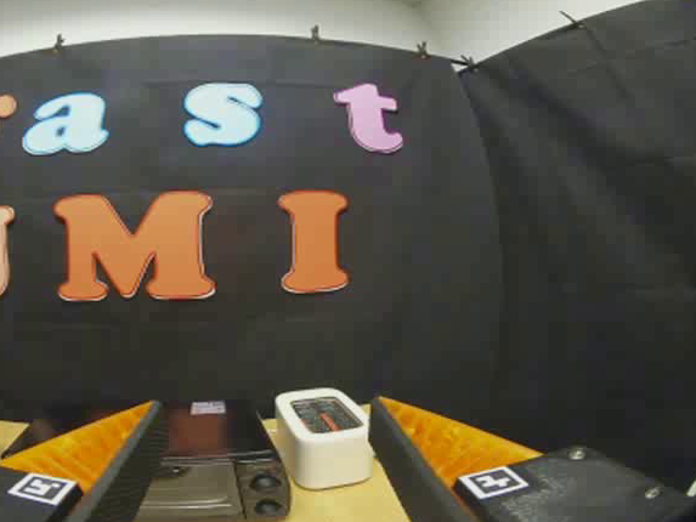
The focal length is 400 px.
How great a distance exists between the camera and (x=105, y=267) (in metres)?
0.735

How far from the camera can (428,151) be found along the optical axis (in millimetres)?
1010

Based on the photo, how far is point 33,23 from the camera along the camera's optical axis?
2.635 feet

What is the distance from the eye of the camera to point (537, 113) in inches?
36.71

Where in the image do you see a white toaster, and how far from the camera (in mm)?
(322, 440), 516 mm

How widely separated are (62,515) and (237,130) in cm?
90.5

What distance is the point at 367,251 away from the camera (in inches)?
37.00

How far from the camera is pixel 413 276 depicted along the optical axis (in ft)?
3.218

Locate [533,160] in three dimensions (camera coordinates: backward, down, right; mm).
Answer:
(-966, -306, 520)

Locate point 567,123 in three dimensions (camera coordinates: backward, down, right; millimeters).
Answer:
(-860, -404, 598)

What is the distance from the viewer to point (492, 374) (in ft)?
3.489

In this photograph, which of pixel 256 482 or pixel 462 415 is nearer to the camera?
pixel 256 482

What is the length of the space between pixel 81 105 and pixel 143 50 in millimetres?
227

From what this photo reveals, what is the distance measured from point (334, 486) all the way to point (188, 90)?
982mm

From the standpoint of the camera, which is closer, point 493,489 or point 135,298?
point 493,489

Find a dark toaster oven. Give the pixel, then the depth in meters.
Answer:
(215, 472), 0.391 meters

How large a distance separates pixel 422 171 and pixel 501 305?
47.5 cm

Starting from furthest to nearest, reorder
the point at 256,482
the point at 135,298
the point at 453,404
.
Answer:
the point at 453,404 → the point at 135,298 → the point at 256,482

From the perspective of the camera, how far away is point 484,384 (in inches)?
41.48
